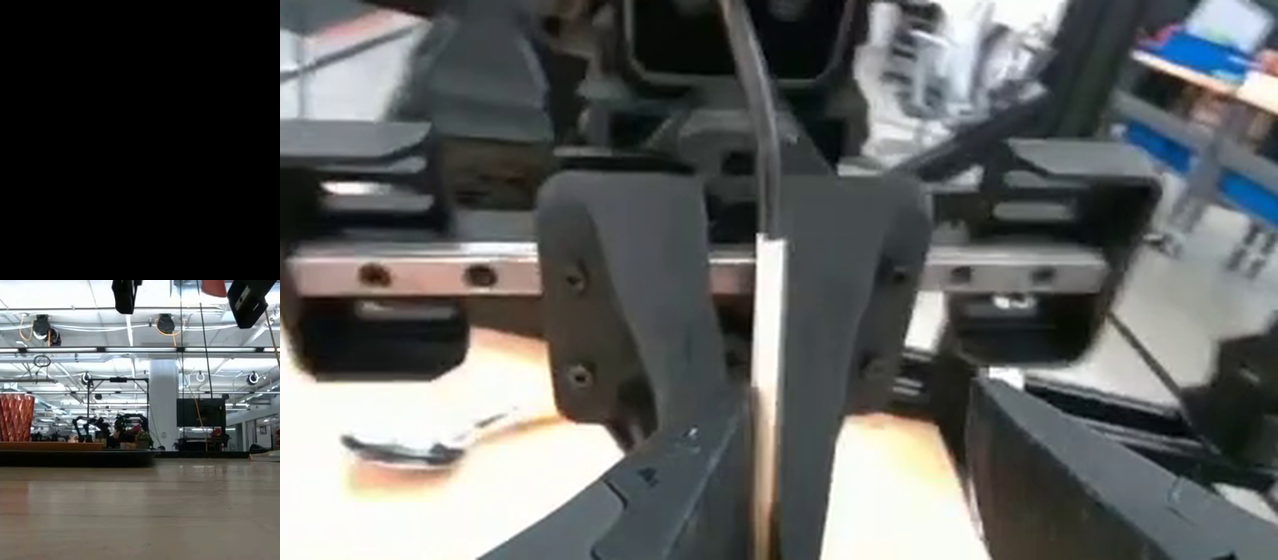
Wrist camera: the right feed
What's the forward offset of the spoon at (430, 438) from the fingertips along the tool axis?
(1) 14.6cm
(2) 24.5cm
2
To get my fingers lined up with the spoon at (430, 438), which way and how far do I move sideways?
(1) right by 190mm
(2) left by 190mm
2
